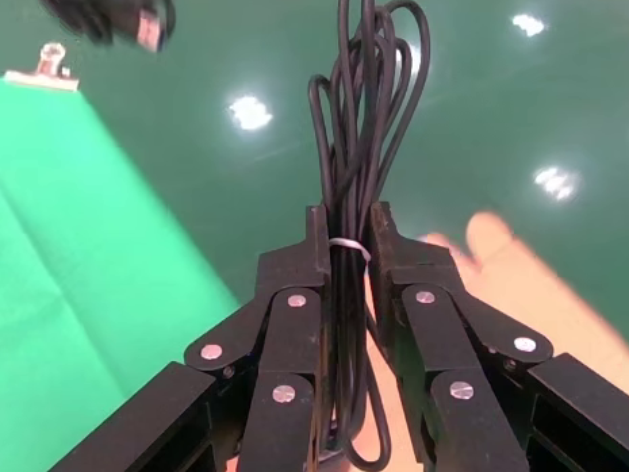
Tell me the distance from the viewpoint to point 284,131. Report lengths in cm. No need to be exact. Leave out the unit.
58
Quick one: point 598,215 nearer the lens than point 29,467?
No
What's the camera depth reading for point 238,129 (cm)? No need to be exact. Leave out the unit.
58
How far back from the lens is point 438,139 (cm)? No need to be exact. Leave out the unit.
55
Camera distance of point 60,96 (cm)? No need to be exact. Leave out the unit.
60
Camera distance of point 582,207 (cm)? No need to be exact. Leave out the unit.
52
